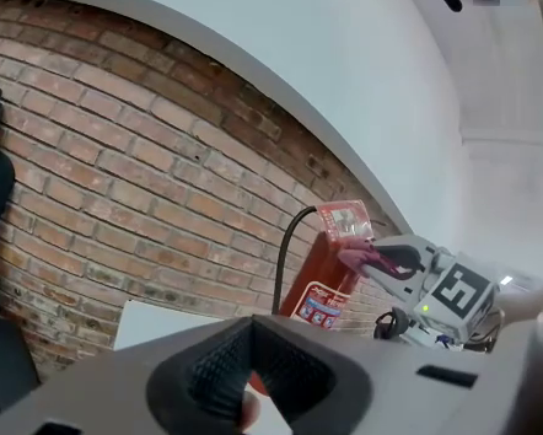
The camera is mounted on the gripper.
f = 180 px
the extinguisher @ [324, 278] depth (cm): 36
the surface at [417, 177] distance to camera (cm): 82
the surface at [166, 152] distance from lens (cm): 42
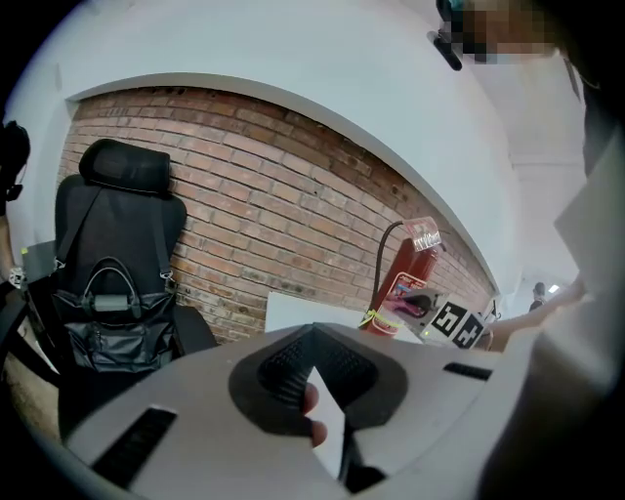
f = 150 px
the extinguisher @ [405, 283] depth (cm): 39
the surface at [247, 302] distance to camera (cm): 61
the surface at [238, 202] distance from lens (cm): 50
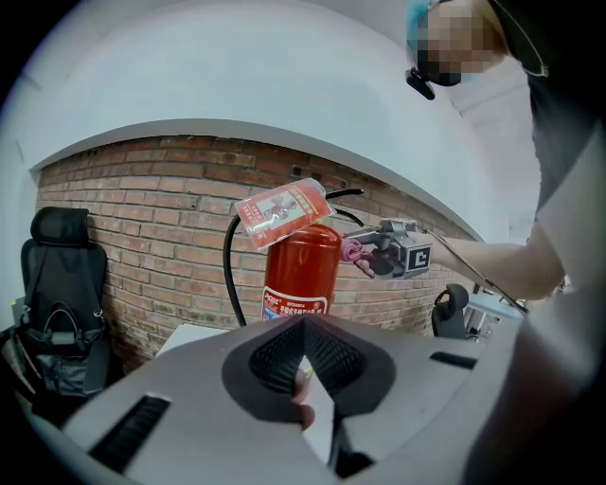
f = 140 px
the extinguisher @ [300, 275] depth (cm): 20
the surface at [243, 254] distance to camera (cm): 47
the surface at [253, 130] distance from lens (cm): 35
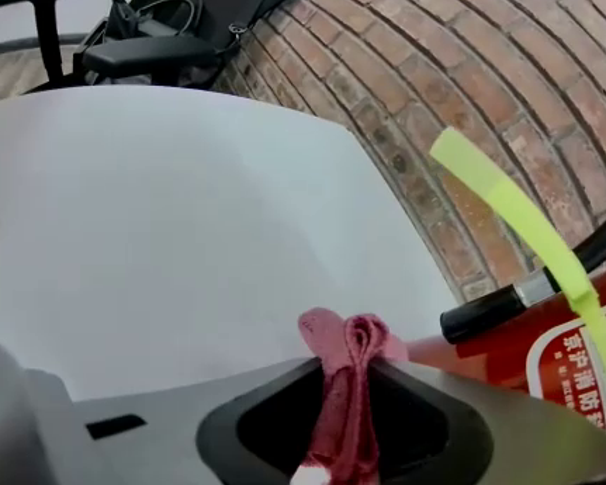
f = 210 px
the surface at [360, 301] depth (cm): 18
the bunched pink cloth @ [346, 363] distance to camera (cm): 9
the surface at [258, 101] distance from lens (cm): 25
